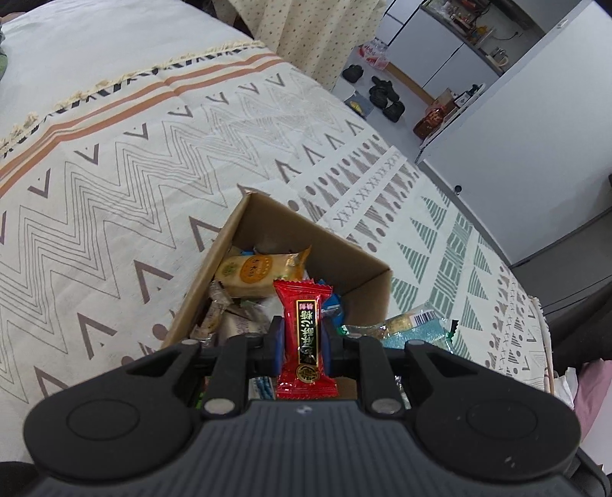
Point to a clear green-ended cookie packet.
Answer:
(406, 324)

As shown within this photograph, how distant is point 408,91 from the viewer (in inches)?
82.04

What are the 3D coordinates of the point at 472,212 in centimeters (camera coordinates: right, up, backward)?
(102.5, 25.4, -149.1)

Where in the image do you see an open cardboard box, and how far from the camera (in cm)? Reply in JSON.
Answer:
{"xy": [367, 274], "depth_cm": 28.1}

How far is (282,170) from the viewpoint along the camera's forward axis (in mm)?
406

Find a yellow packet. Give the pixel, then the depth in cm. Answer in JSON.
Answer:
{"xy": [256, 269], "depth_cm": 24.1}

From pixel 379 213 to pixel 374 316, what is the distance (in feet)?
0.840

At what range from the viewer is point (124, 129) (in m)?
0.322

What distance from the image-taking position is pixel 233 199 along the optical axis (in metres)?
0.345

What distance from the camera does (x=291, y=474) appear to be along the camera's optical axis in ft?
0.131

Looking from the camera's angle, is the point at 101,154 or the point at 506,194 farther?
the point at 506,194

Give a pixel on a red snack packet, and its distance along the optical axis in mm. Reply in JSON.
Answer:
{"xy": [304, 328], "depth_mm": 142}

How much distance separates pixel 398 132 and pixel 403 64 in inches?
43.89

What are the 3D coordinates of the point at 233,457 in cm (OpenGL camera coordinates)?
(-1.3, -3.9, -4.3)

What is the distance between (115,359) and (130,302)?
0.059m

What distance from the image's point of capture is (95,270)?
23.5 centimetres

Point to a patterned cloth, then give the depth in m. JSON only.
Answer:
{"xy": [133, 172], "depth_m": 0.301}

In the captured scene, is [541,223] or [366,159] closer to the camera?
[366,159]

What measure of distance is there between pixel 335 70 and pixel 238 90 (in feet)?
1.564

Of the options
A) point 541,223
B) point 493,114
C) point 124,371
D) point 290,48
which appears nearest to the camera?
point 124,371

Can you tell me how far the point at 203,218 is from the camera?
0.315m

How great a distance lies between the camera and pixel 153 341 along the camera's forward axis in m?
0.236
